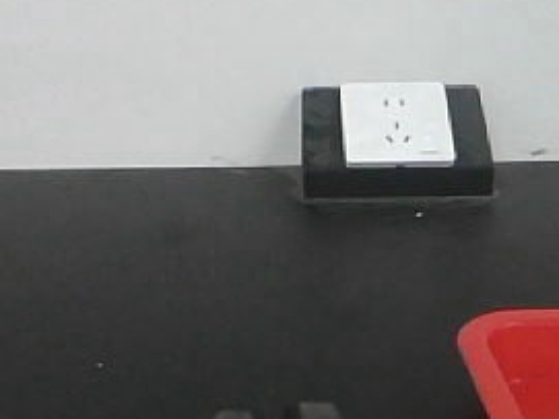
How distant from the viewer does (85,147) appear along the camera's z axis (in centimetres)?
87.1

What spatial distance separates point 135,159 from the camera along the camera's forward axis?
0.88 m

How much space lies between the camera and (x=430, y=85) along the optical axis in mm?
838

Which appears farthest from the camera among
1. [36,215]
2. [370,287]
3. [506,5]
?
[506,5]

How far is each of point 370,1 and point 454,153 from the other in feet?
0.48

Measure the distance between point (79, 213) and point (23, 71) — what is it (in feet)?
0.50

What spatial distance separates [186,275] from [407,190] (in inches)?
8.43

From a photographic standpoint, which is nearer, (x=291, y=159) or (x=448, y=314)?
(x=448, y=314)

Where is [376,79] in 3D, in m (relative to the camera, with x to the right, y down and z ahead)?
(0.082, -0.109, 0.853)

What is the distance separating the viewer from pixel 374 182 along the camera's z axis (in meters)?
0.79

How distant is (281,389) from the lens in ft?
1.69

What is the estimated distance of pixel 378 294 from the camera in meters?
0.62

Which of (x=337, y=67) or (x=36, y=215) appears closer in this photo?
(x=36, y=215)

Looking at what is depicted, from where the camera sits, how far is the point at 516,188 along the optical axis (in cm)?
80.7

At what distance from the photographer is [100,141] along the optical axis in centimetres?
86.9

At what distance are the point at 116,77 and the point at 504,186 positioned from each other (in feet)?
1.08

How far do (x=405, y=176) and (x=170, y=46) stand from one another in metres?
0.22

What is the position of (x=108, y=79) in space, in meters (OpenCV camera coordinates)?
(-0.142, -0.108, 0.850)

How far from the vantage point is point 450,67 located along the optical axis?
849mm

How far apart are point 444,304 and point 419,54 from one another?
300 millimetres

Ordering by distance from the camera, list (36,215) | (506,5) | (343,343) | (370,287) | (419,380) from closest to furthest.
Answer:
(419,380) → (343,343) → (370,287) → (36,215) → (506,5)

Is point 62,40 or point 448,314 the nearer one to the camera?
point 448,314

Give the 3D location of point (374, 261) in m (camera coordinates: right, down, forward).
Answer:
(0.063, 0.034, 0.673)
